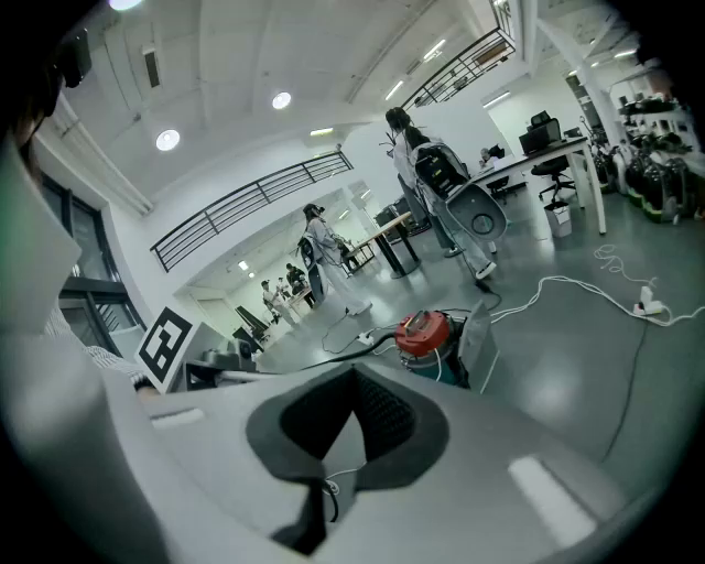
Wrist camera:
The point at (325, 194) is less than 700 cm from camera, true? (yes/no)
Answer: Yes.
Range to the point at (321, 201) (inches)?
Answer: About 179 in.
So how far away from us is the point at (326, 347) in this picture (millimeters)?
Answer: About 1951 mm.
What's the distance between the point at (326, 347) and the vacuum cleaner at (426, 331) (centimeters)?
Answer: About 159 cm.
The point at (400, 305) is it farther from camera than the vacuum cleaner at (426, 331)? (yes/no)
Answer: Yes.
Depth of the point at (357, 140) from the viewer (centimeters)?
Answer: About 408 cm.
